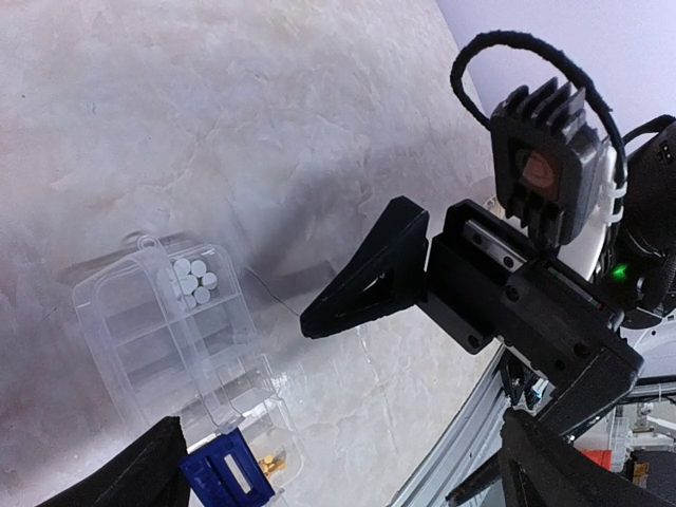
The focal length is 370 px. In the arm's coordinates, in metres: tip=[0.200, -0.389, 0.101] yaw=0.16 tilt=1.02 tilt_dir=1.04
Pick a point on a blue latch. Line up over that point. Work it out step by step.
Blue latch: at (209, 475)
Spot straight below the gripper: (199, 401)
Error right in the picture ~ -0.034 m (as if seen from straight overhead; perspective puts the point's pixel right of the landing spot)
Error up in the picture ~ -0.008 m
Picture right, in the arm's axes = (cos(yaw), sin(yaw)) = (cos(0.16), sin(0.16)) = (0.987, 0.159)
Picture up, in the arm's axes = (-sin(yaw), cos(yaw)) = (-0.159, 0.987)
Move = error right * picture right + error up * picture up = -0.034 * (0.987, 0.159) + (-0.008) * (-0.159, 0.987) = (-0.032, -0.013) m
Goal = tip + move = (0.200, -0.389) + (-0.032, -0.013) = (0.168, -0.402) m
Length of the move = sqrt((-0.032)**2 + (-0.013)**2) = 0.035 m
Lined up to begin with (within 0.02 m)? 0.035 >= 0.02, so no
